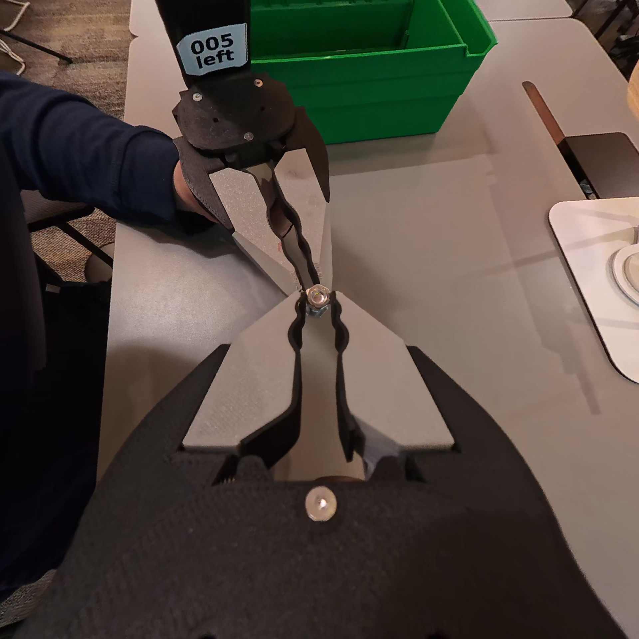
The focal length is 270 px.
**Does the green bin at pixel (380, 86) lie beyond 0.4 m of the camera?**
no

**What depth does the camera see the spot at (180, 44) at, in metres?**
0.14 m

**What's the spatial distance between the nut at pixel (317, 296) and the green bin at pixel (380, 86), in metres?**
0.29 m

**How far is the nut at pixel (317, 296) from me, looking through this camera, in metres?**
0.14 m

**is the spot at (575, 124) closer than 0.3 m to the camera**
no

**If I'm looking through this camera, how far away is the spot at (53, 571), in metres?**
0.76 m

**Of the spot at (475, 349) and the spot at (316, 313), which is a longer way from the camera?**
the spot at (475, 349)

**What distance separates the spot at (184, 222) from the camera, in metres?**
0.29 m

